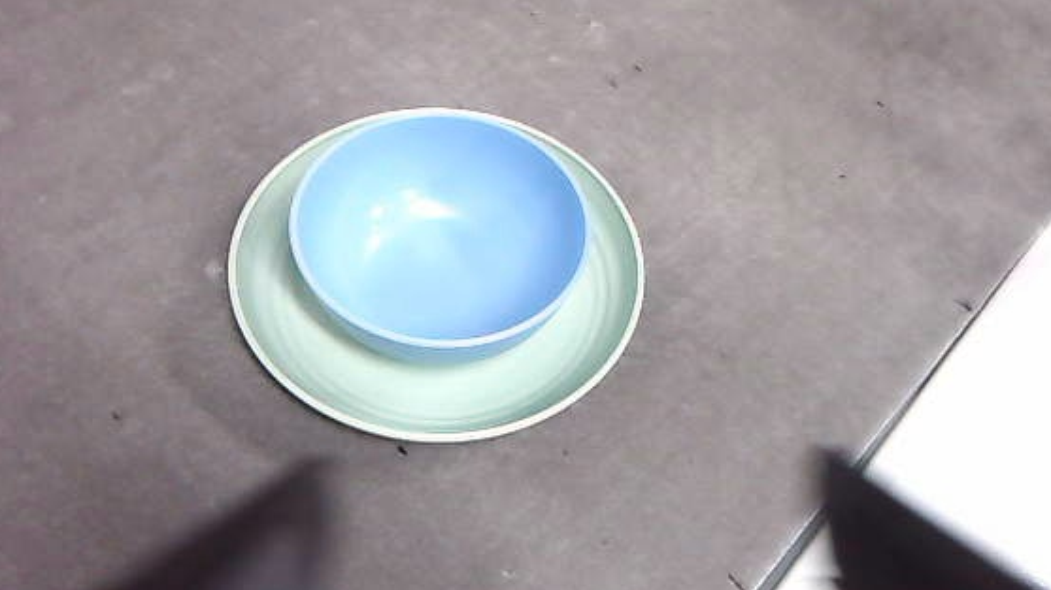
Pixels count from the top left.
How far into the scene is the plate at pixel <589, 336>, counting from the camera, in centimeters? roughly 42.5 centimeters
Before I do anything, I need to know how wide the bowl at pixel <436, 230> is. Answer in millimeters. roughly 136 millimeters
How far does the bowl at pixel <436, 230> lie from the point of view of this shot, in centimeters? roughly 45.3 centimeters
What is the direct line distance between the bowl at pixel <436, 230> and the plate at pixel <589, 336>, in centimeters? roughly 10.1 centimeters
